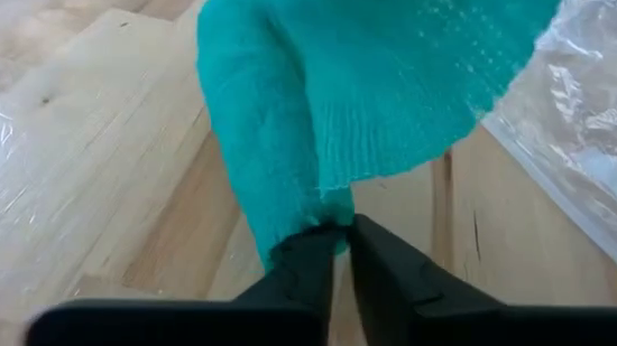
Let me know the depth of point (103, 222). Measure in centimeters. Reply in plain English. Seen from the camera, point (103, 222) lies at a depth of 14.0 centimeters.
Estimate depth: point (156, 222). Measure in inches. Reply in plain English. From where the picture was taken, point (156, 222) is about 5.6 inches away.
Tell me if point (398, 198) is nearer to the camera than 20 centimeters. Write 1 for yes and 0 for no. 1
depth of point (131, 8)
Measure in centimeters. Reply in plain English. The distance between the lens and point (131, 8) is 23.4 centimeters.
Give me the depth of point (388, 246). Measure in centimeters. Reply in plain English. Measured from the camera, point (388, 246) is 8.1 centimeters away.
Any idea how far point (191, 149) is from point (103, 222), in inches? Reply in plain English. Straight-line distance, point (191, 149) to point (103, 222): 1.9 inches.
